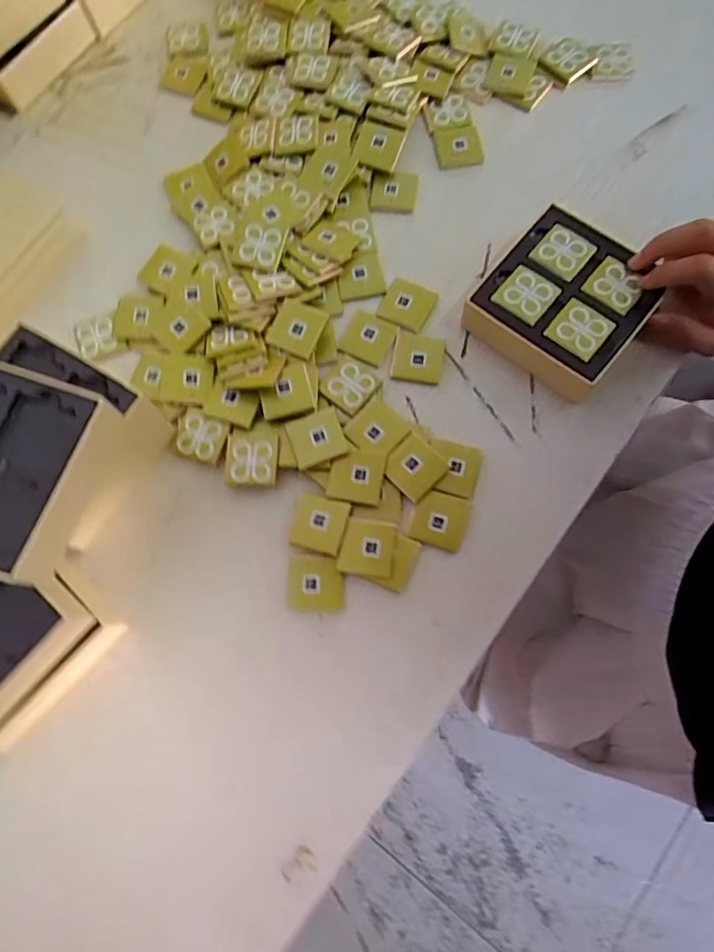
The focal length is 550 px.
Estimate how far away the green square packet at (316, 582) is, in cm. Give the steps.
Edge pixels: (316, 555), (316, 612)
True size: about 3.7 cm
Apparent size = 612 - 555 = 57 px
Depth = focal length * true size / apparent size = 550 * 3.7 / 57 = 35.7 cm
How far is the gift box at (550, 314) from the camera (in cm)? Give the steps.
Edge pixels: (610, 236), (516, 365)
True size: about 11.4 cm
Apparent size = sqrt((610 - 516)^2 + (365 - 236)^2) = 160 px
Depth = focal length * true size / apparent size = 550 * 11.4 / 160 = 39.2 cm
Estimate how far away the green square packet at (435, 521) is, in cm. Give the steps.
Edge pixels: (412, 511), (467, 529)
True size: about 3.9 cm
Apparent size = sqrt((467 - 412)^2 + (529 - 511)^2) = 58 px
Depth = focal length * true size / apparent size = 550 * 3.9 / 58 = 37.0 cm
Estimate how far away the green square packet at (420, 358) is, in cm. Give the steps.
Edge pixels: (392, 353), (444, 362)
True size: about 3.9 cm
Apparent size = sqrt((444 - 392)^2 + (362 - 353)^2) = 53 px
Depth = focal length * true size / apparent size = 550 * 3.9 / 53 = 40.5 cm
